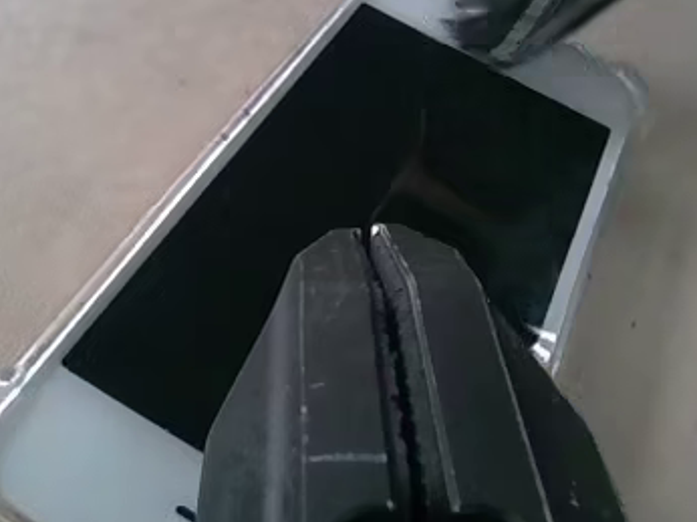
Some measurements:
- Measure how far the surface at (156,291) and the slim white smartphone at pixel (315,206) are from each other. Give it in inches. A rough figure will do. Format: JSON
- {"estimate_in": 1}
